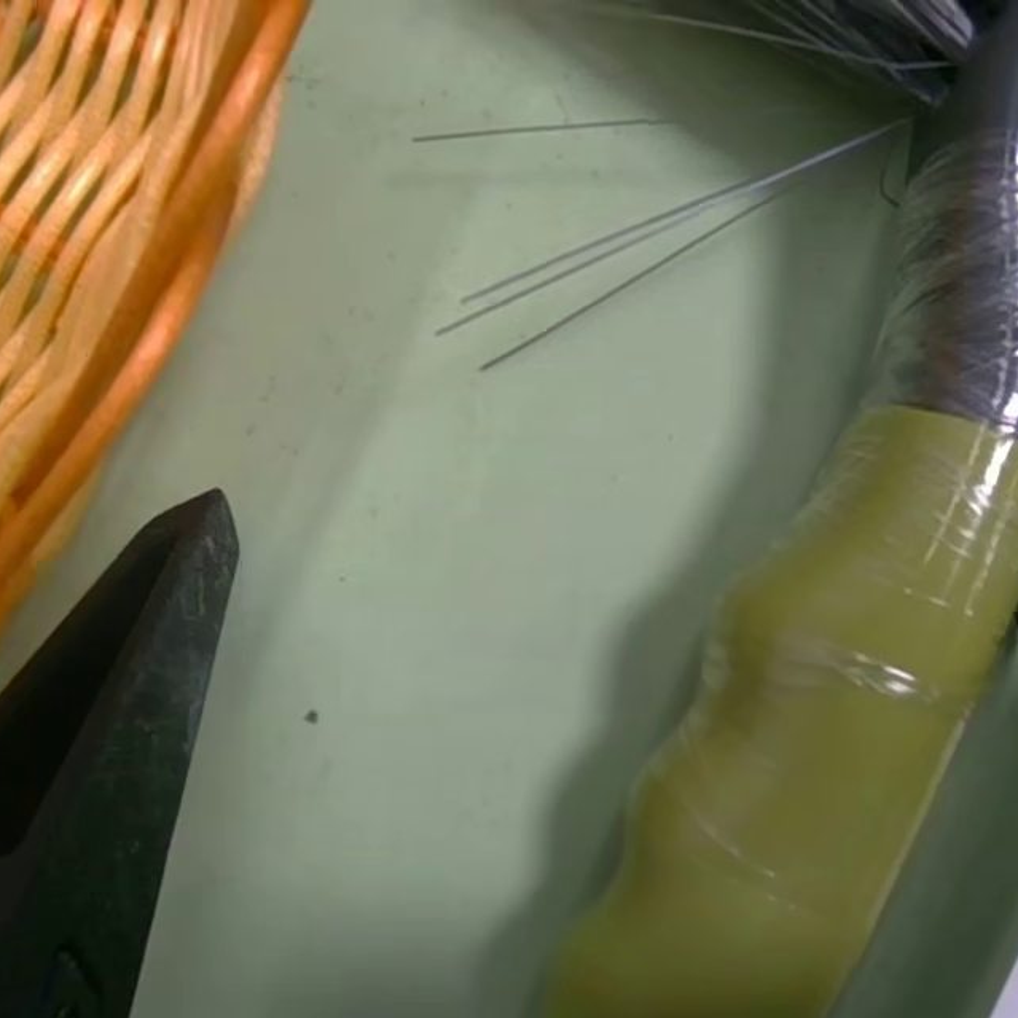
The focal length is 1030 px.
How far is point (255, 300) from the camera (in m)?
0.125
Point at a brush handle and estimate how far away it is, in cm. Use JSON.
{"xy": [803, 747], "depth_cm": 9.9}
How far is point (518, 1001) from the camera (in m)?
0.126
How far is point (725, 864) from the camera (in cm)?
10.0
